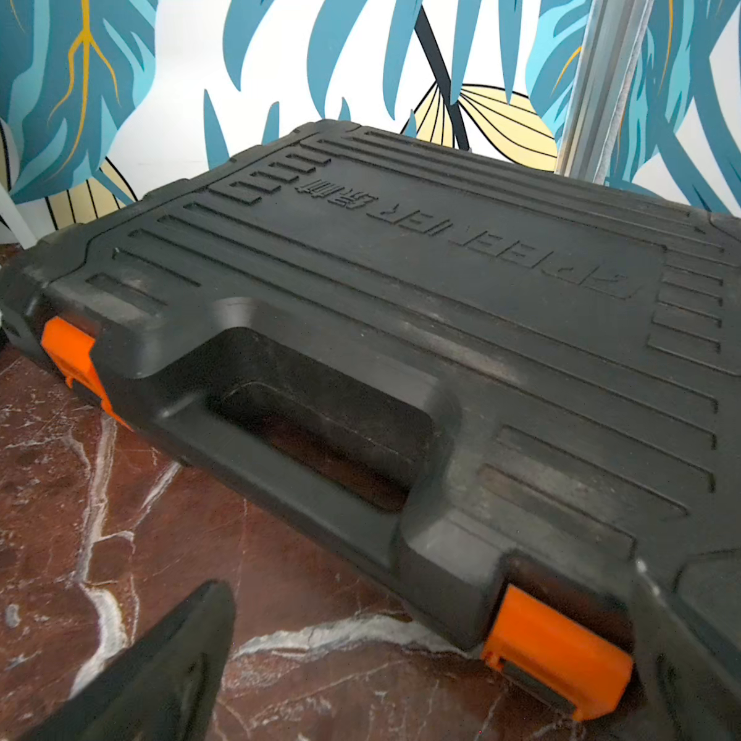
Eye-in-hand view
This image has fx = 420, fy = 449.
How far must the end effector move forward until its tips are level with the black case at pixel (540, 341)? About 3.9 in
In the end effector frame, what up/down move lines me up with the black case at pixel (540, 341)? 0.7 in up
lateral delta fingertips to the black case at pixel (540, 341) 1.8 in right
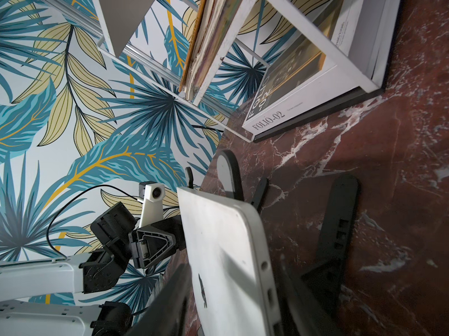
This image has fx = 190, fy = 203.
In the end effector frame, what up/down move lines me up with the laptop? 0.3 in down
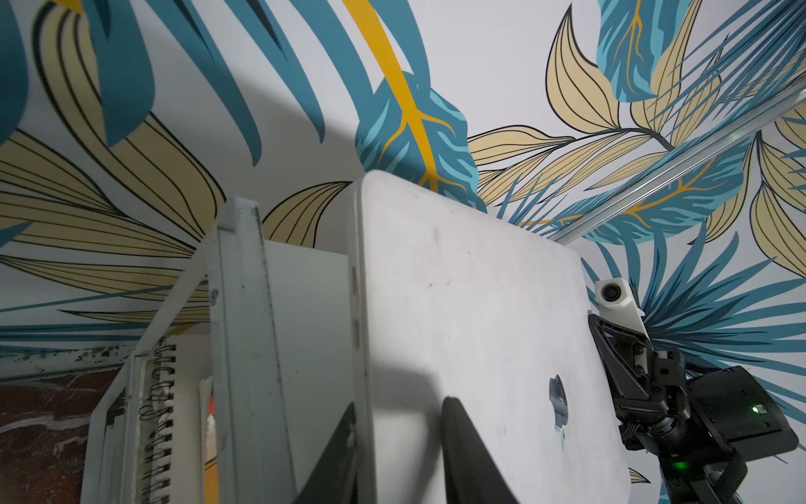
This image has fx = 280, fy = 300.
In the end effector frame, what up/down move lines me up with the laptop? 0.5 in up
